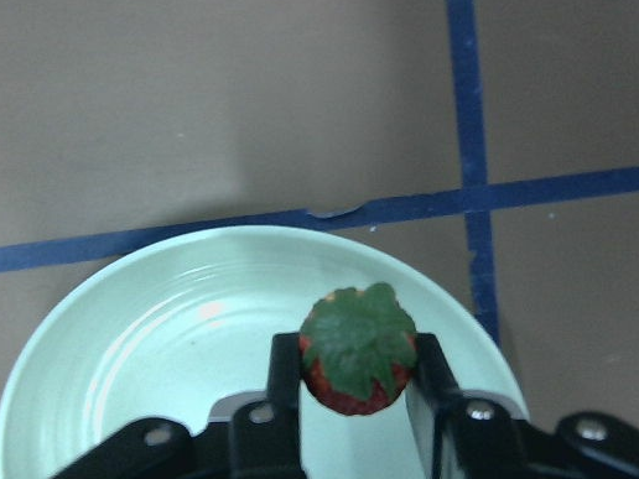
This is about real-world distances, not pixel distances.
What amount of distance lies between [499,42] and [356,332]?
0.416 feet

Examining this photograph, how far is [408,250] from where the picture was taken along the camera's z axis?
0.22m

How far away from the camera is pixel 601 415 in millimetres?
109

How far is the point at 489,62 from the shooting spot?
20.7 centimetres

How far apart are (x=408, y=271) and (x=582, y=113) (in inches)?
3.52

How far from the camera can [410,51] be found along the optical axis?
205mm

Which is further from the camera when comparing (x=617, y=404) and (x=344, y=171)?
(x=617, y=404)

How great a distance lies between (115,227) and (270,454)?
0.465 ft

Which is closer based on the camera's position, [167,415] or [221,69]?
[221,69]

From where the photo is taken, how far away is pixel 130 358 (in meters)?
0.22

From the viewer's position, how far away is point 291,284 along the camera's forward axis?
0.21 metres

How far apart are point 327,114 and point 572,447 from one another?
14.0 centimetres

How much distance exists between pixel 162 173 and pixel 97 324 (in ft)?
0.19

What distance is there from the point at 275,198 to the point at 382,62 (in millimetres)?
62

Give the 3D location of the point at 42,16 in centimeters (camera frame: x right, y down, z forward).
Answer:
(-9.6, -7.7, 19.8)

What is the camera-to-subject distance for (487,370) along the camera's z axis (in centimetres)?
20.8

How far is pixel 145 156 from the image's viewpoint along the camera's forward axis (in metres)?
0.21

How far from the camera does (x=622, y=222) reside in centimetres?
22.2

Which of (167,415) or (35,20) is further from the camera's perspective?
(167,415)

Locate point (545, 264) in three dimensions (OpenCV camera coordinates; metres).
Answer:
(0.087, 0.010, 0.224)

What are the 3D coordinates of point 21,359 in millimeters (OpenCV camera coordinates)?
(-103, 42, 200)
